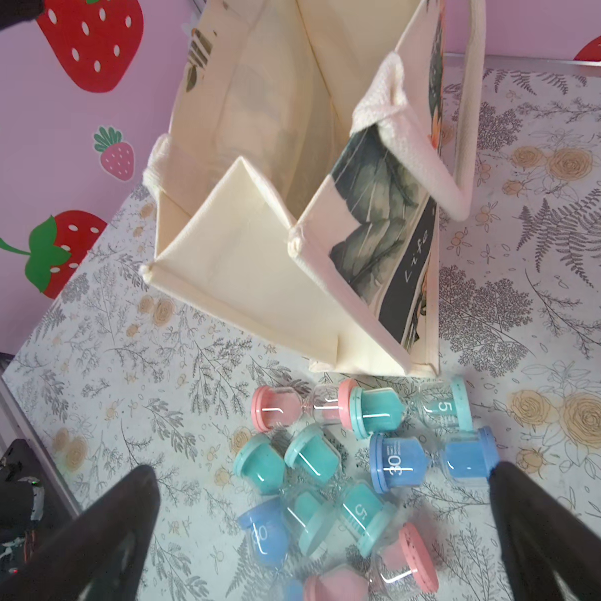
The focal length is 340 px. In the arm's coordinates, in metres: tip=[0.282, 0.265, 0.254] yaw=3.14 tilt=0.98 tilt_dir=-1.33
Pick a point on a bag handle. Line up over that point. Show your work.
Bag handle: pixel (382, 109)
Spot straight below the gripper: (412, 483)
Offset right in the picture ~ 0.028 m (measured parallel to the ground, though from here the point appears left of the landing spot)
Offset up in the picture ~ 0.129 m
Picture right, in the arm's axes = (cos(yaw), sin(yaw)) = (cos(3.14), sin(3.14)) = (-1.000, 0.002)
Picture up, in the arm's axes = (-sin(yaw), cos(yaw)) = (-0.002, -1.000)
Move = offset right * picture right + offset up * picture up = 0.028 * (-1.000, 0.002) + 0.129 * (-0.002, -1.000) = (-0.028, -0.129) m
New position = tip + move = (0.282, 0.265) + (-0.028, -0.129) = (0.254, 0.136) m
Distance to move = sqrt((-0.028)**2 + (-0.129)**2) = 0.132 m
Lined up already (within 0.02 m)? 0.132 >= 0.02, so no
